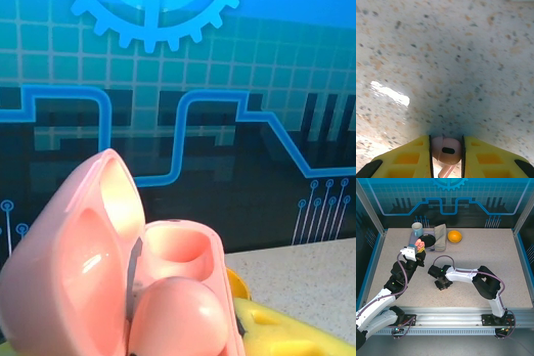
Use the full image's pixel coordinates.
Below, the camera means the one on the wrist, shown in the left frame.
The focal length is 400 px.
sensor-to-spot at (x=193, y=180) distance (cm):
66
the spot at (x=142, y=47) depth estimate (cm):
54
larger camera distance the spot at (x=229, y=103) or the spot at (x=128, y=307):
spot at (x=229, y=103)
the spot at (x=229, y=211) camera depth (cm):
71
